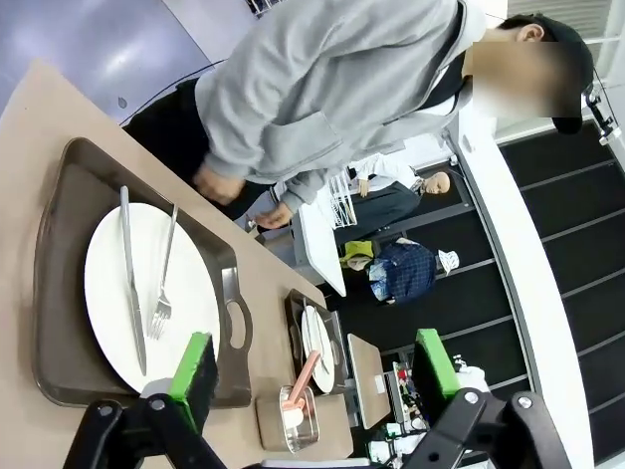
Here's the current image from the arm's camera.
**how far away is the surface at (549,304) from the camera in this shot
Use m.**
3.171

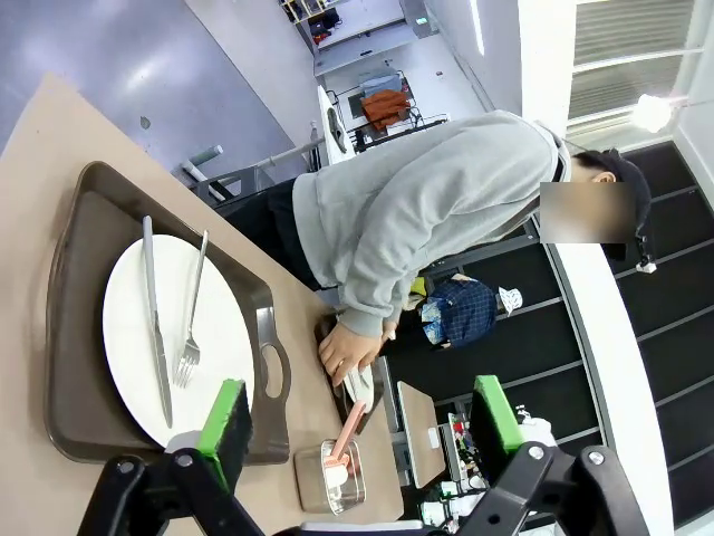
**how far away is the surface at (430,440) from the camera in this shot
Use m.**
2.408

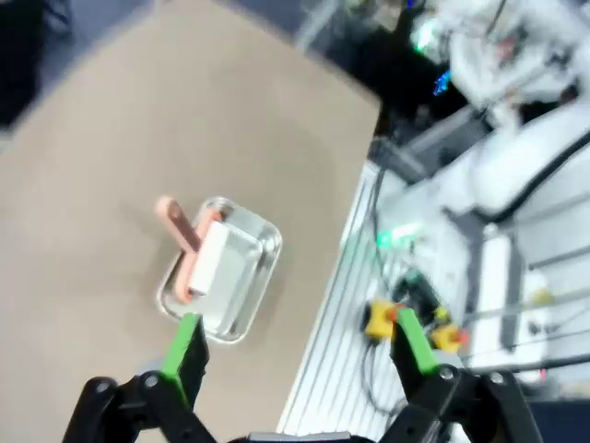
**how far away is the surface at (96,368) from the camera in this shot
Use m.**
0.361

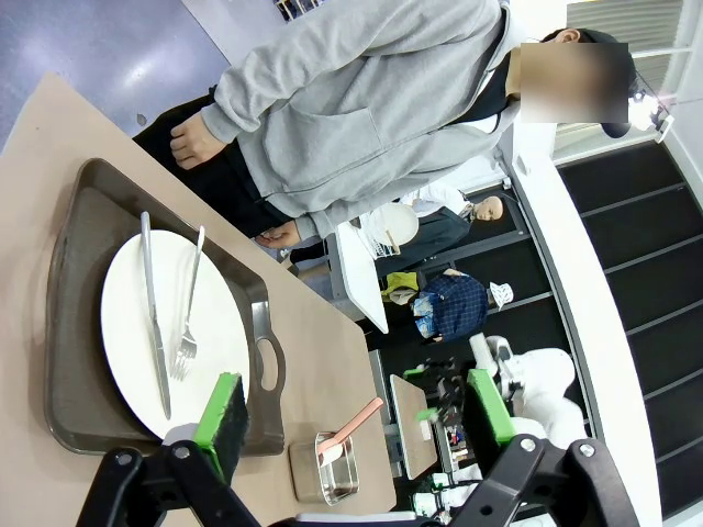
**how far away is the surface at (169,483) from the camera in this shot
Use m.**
0.087

